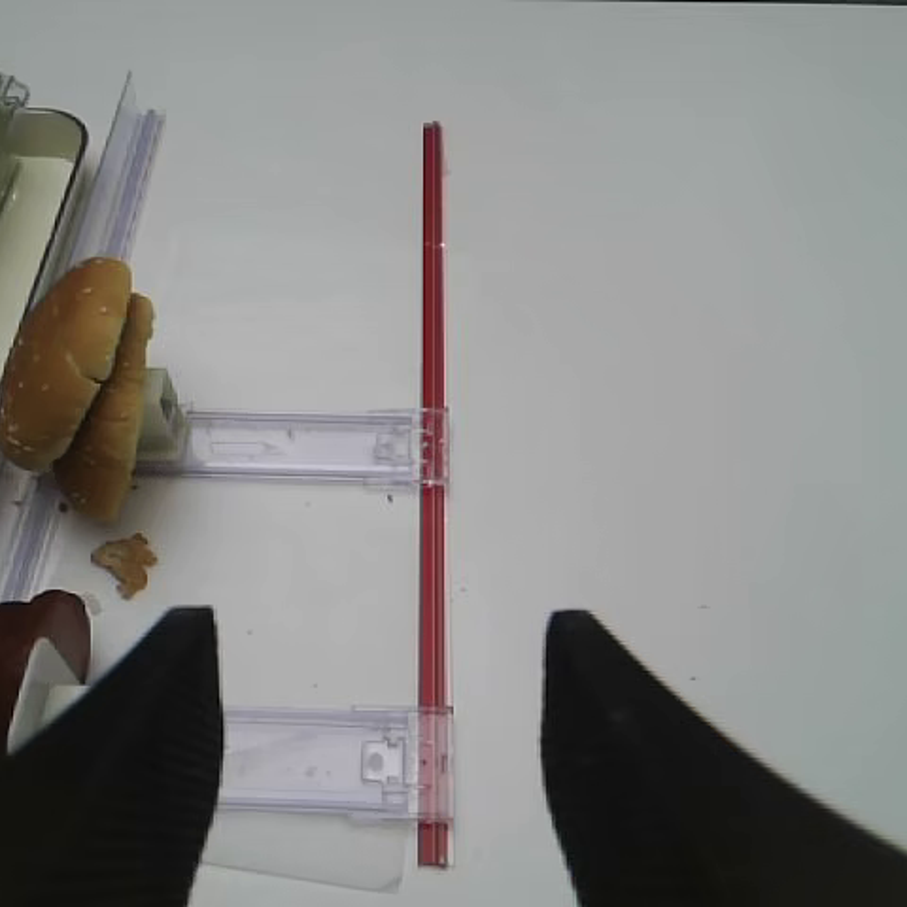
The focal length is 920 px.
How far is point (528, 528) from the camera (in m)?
0.380
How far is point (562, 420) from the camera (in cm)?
41.2
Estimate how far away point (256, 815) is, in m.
0.315
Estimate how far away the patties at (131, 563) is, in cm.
40.1
